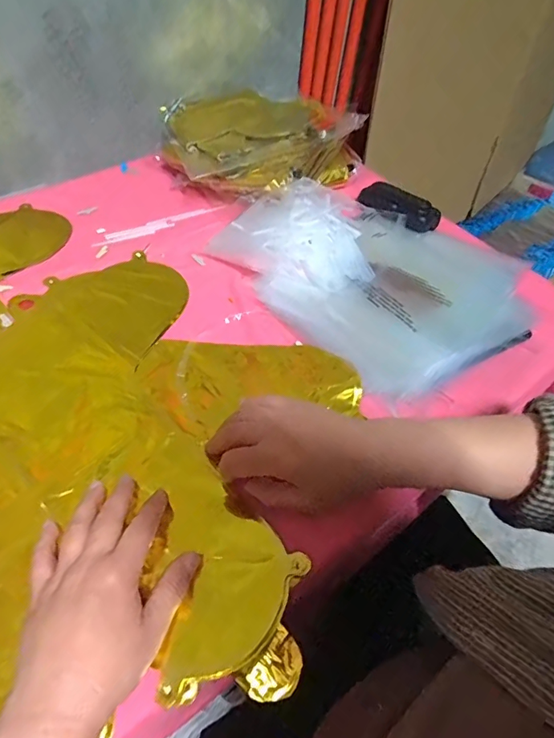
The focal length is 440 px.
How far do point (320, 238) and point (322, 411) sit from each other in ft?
0.787

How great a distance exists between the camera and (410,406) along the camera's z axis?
412 millimetres

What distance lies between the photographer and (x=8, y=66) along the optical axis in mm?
495

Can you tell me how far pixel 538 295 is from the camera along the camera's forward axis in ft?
1.619

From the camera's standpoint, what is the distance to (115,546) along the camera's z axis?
299 millimetres

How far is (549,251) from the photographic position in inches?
41.23

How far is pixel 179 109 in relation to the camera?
25.41 inches

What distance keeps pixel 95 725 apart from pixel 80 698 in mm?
16

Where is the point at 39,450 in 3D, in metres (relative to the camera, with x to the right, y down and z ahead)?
(-0.206, 0.070, 0.381)

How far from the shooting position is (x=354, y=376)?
0.419 metres

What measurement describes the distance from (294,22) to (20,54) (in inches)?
15.91

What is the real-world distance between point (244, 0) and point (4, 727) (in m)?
0.797

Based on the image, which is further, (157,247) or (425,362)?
(157,247)

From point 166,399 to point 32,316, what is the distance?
18.2 cm

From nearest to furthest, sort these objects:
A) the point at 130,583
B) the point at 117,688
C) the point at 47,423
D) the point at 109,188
the point at 117,688
the point at 130,583
the point at 47,423
the point at 109,188

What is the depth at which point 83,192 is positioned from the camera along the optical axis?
0.613 meters

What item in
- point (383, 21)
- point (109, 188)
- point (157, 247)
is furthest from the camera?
point (383, 21)

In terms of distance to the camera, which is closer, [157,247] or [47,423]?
[47,423]

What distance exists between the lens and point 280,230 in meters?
0.494

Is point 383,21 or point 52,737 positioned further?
point 383,21

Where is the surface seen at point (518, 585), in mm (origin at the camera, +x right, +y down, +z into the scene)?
(144, 129, 262)

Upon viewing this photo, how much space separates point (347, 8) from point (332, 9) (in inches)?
1.46

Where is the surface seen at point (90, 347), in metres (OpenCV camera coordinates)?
(-0.189, -0.022, 0.445)
